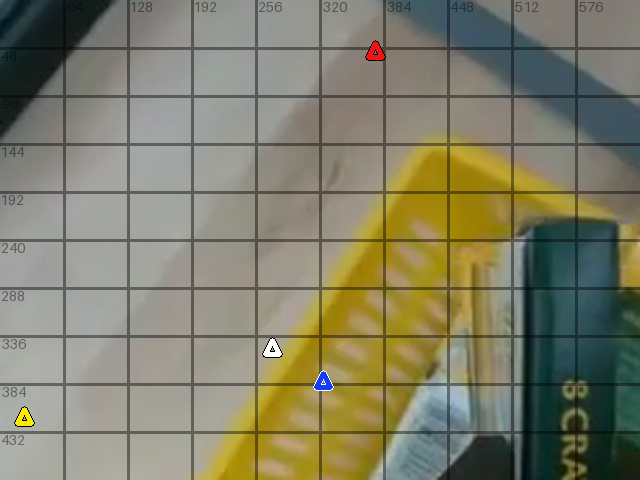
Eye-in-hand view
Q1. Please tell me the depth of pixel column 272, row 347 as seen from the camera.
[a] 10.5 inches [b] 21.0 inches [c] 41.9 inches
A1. a

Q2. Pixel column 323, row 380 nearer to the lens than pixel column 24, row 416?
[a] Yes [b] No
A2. a

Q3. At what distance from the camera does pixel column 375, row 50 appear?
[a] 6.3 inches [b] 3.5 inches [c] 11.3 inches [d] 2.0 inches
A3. c

